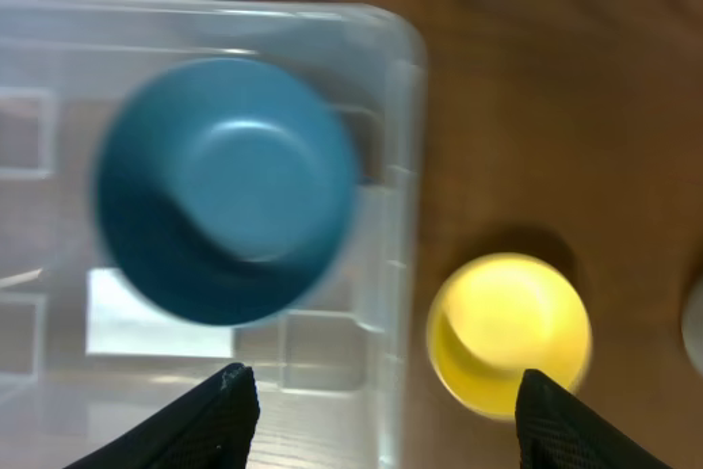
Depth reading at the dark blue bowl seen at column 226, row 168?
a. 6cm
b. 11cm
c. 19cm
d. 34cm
d
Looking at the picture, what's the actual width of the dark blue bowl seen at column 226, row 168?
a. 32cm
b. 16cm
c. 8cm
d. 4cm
b
